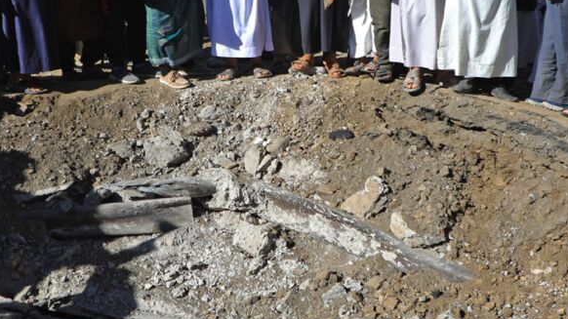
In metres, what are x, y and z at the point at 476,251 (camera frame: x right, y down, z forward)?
(1.16, 0.55, 4.97)

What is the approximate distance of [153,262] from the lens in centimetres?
546

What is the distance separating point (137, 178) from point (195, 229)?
63cm

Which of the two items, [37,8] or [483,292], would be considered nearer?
[483,292]

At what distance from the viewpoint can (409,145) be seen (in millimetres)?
5453

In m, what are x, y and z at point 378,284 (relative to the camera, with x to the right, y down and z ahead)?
(0.56, 0.75, 4.98)

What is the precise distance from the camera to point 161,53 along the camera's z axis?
634 cm

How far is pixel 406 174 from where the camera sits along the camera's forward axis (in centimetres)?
535

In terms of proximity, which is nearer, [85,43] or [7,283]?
[7,283]

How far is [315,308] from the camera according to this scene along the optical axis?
16.2 feet

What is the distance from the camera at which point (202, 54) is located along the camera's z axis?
720 cm

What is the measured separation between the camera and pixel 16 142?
229 inches

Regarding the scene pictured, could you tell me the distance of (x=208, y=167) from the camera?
5938 millimetres

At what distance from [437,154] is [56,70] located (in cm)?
332

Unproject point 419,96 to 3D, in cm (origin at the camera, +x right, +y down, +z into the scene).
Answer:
(98, -46, 595)

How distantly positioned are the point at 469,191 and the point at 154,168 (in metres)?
2.23

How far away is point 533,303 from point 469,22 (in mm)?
2031

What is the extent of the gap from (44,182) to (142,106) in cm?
94

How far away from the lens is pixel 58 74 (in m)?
6.83

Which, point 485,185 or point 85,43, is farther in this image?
point 85,43

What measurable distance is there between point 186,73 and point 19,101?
134 cm
